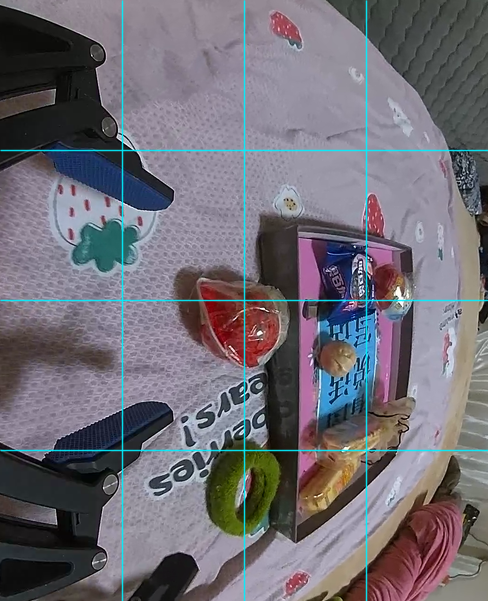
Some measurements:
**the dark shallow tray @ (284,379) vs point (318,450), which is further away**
Point (318,450)

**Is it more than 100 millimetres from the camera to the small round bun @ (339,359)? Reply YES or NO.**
YES

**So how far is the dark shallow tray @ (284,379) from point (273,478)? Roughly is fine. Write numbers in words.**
Eighty-eight millimetres

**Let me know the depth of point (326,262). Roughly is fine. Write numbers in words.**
Two hundred fifty millimetres

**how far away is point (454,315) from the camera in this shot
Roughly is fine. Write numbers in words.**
Six hundred twelve millimetres

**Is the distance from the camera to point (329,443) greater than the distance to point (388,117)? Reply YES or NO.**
NO

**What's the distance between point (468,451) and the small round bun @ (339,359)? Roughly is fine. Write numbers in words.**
Two thousand nine hundred twenty-seven millimetres

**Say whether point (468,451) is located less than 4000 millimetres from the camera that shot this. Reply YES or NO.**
YES

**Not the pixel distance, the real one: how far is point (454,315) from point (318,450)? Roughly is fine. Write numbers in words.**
Six hundred nine millimetres

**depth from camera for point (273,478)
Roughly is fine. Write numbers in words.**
Two hundred nine millimetres

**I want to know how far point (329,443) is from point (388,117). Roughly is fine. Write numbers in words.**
Four hundred seventy-two millimetres

